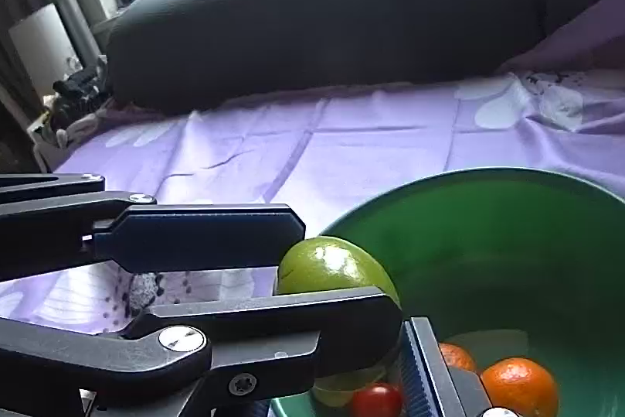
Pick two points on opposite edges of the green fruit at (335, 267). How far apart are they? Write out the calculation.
Actual size ≈ 2.8 cm
Endpoints: (280, 262), (386, 272)
Apparent size = √((386 − 280)² + (272 − 262)²) = 106 px
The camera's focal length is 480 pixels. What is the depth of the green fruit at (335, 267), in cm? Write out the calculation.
Distance from the camera = focal length × actual size ÷ apparent size = 480 × 2.8 ÷ 106 = 12.7 cm
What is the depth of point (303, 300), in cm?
8.6
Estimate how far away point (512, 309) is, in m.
0.28
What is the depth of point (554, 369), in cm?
23.8
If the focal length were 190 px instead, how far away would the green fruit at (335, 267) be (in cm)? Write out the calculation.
Distance from the camera = focal length × actual size ÷ apparent size = 190 × 2.8 ÷ 106 = 5.0 cm
